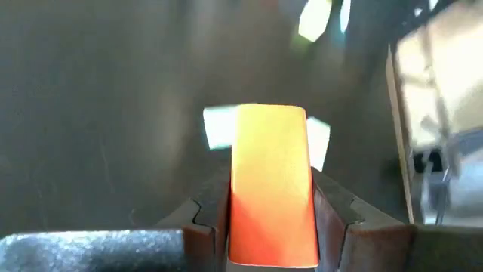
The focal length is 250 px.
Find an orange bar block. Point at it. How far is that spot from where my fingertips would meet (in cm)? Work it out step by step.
Where the fingertips would meet: pixel (265, 181), depth ≈ 11.0 cm
Orange bar block: pixel (272, 217), depth ≈ 7.8 cm
Forward = object depth - fingertip depth = 7.8 - 11.0 = -3.2 cm
Right of the fingertips ≈ -0.1 cm
Down from the fingertips ≈ 0.7 cm
Distance = √(forward² + right² + down²) = √((-3.2)² + (-0.1)² + 0.7²) = 3.3 cm
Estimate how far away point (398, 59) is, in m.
0.425
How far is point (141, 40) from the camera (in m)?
0.275
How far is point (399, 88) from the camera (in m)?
0.402
